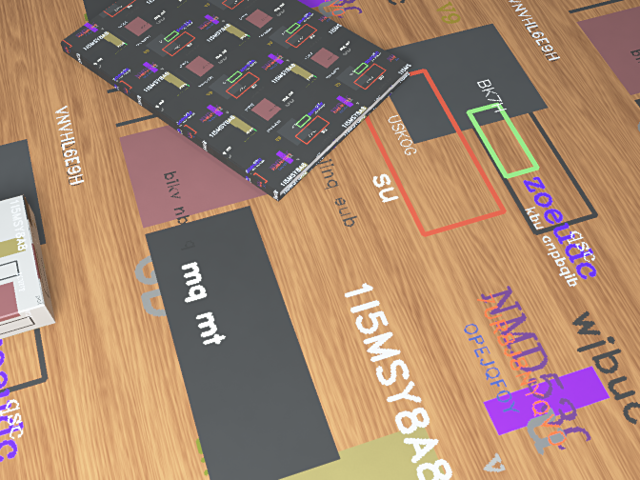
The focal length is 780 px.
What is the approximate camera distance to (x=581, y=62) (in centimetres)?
62.6

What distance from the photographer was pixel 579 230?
541 millimetres

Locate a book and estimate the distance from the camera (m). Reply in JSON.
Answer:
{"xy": [242, 78], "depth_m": 0.600}

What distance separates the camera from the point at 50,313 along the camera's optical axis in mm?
491

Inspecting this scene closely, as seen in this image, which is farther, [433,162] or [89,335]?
[433,162]

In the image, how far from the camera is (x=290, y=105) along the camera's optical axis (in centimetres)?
58.6

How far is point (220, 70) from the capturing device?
1.980 ft

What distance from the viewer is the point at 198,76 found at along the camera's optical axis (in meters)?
0.600

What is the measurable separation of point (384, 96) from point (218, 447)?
29.4 centimetres

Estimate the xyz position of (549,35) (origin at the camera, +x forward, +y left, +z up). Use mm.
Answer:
(641, -186, 166)

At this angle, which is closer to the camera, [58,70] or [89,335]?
[89,335]

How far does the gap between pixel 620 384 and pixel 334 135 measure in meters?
0.254

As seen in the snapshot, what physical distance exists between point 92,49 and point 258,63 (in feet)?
0.435

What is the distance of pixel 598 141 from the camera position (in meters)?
0.583

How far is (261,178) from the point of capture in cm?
54.9

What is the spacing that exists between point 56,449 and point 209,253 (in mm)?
156

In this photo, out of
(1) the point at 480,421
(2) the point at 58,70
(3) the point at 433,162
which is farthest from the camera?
(2) the point at 58,70

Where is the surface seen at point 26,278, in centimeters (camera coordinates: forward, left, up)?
(48.7, 18.4, -2.4)
